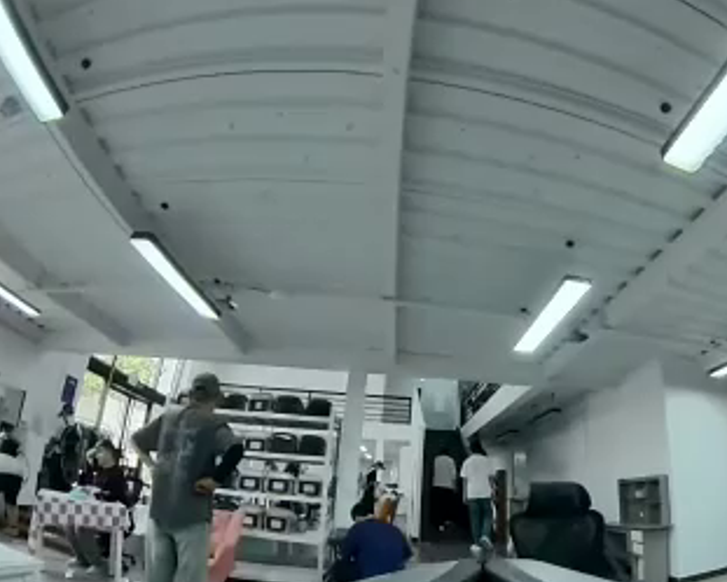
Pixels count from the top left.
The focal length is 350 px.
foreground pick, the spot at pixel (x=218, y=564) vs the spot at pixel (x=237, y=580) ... the spot at pixel (x=218, y=564)
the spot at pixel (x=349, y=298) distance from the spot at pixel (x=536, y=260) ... 1.57 metres
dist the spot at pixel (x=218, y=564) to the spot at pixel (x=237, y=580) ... 1.03 metres
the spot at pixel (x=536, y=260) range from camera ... 2.49 metres
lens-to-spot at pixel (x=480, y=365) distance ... 4.17 metres
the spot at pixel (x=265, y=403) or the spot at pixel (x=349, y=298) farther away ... the spot at pixel (x=265, y=403)
